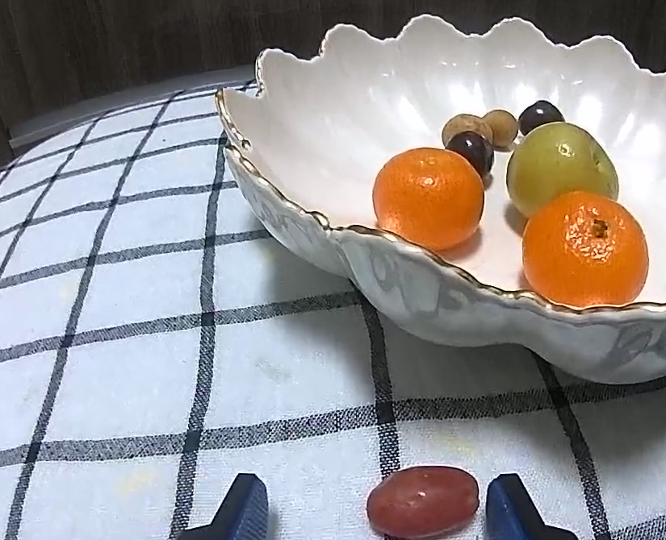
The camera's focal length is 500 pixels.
The 3D distance between the spot at (241,503) and the spot at (349,43) comes to 25.9 cm.
Between the spot at (150,305) and the spot at (529,26), the lens is nearest to the spot at (150,305).
Out of the spot at (386,364) and the spot at (241,503), the one further from the camera is the spot at (386,364).
The camera sees the spot at (349,43) at a depth of 27.7 cm.
From the look of it, the spot at (493,282) is 18.1 cm from the camera.
The camera is separated from the spot at (407,485) by 11.4 cm.
Between the spot at (150,305) and the spot at (529,26), the distance is 29.0 cm.
